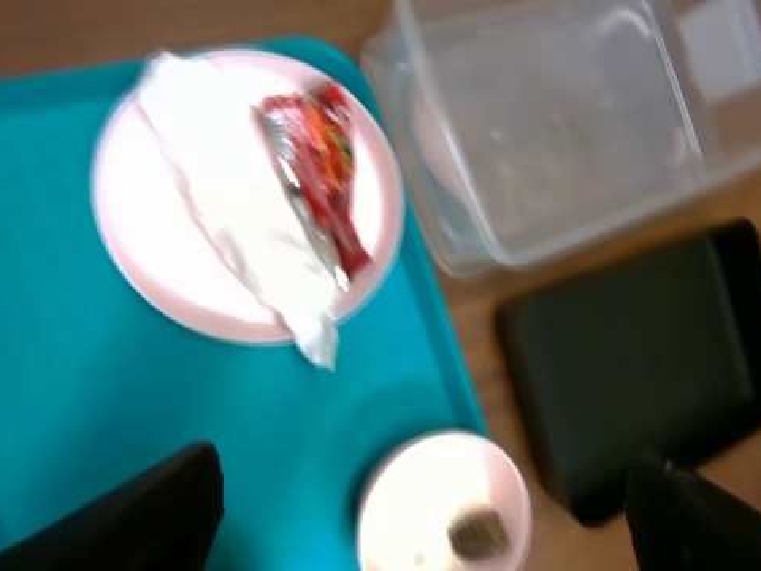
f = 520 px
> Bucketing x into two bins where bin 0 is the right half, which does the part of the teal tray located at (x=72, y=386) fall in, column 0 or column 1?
column 1
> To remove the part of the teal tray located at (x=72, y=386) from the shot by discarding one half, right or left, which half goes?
left
